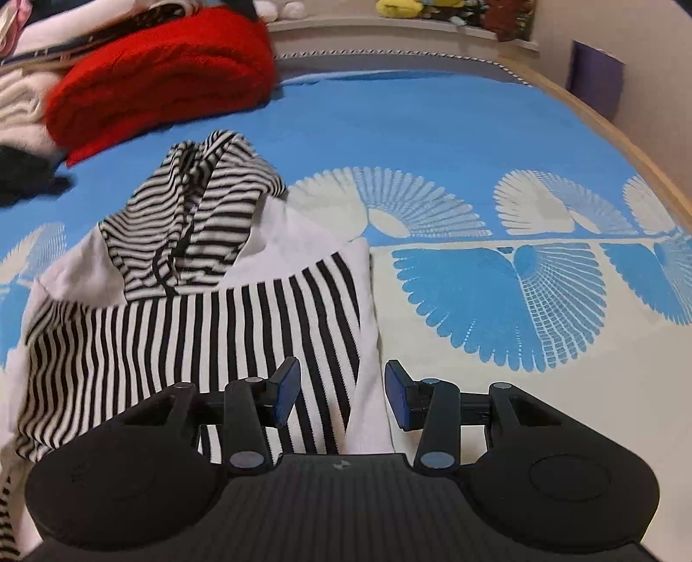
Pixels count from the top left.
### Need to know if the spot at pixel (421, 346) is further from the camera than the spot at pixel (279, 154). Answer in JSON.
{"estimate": false}

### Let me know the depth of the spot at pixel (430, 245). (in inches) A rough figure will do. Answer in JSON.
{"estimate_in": 13}

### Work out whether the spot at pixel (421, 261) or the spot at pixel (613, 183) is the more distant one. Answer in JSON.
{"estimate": "spot at pixel (613, 183)"}

